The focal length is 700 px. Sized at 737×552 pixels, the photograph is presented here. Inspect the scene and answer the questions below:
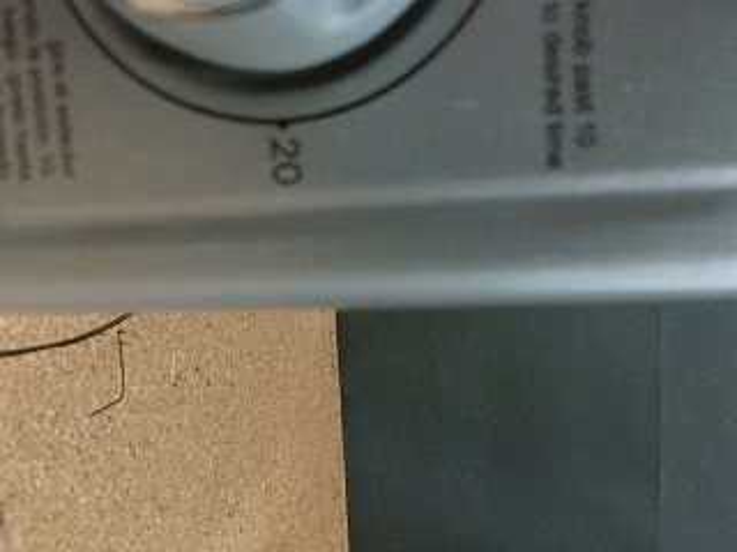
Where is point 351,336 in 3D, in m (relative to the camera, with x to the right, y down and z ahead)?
(-0.018, 0.041, 0.453)

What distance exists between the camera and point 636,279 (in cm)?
6.1

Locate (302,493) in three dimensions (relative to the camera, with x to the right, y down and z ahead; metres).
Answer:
(-0.042, 0.122, 0.391)

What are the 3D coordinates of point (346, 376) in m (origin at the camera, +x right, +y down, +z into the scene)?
(-0.021, 0.067, 0.457)

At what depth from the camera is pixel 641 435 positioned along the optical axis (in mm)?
410

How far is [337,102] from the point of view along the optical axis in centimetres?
6.2

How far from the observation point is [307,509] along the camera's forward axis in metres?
0.397

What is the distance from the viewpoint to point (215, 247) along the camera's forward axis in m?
0.065

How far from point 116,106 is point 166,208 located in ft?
0.034

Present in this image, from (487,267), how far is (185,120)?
3.0cm

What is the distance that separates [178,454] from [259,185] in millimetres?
224

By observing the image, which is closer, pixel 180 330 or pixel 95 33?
pixel 95 33

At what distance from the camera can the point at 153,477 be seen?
0.249 metres

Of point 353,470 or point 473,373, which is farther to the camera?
point 353,470

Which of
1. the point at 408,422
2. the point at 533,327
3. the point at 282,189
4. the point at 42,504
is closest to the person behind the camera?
the point at 282,189

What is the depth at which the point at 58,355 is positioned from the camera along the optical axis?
20.3 centimetres

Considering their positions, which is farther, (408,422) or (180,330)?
(408,422)

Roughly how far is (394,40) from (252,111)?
1.4 centimetres

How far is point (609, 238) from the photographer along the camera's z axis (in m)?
0.060

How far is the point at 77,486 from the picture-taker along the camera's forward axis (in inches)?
8.28

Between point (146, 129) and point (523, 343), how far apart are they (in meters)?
0.377

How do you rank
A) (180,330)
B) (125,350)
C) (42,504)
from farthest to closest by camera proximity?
(180,330) → (125,350) → (42,504)
